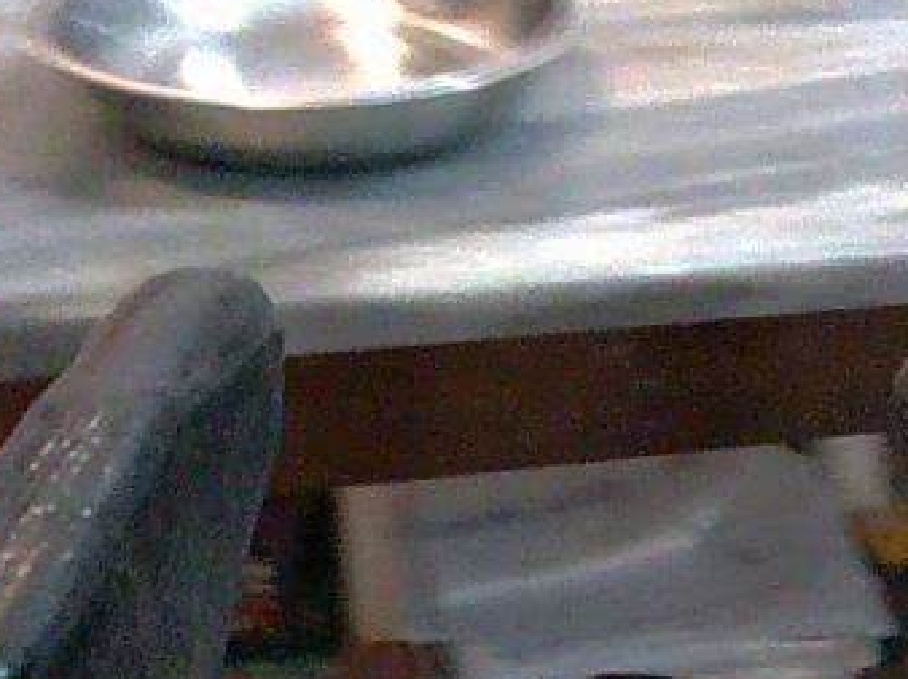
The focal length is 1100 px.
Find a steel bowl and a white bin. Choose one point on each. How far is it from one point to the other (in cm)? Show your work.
Steel bowl: pixel (302, 38), depth ≈ 36.0 cm
White bin: pixel (613, 645), depth ≈ 75.0 cm
Gap across the image ≈ 35.7 cm
Depth gap = 75.0 - 36.0 = 39.0 cm
Total distance = √(gap across the image² + depth gap²) = √(35.7² + 39.0²) = 52.9 cm
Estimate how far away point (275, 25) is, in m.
0.36
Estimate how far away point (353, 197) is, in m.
0.29
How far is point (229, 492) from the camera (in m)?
0.09
